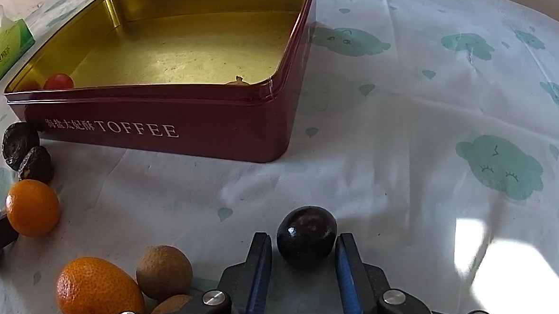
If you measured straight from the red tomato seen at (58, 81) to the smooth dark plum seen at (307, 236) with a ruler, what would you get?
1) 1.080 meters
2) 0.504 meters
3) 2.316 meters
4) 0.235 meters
4)
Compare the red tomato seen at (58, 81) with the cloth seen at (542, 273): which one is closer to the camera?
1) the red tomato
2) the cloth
2)
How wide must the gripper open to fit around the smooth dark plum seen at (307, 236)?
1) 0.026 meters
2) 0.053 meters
1)
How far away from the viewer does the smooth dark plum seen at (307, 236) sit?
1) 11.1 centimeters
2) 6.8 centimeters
1)
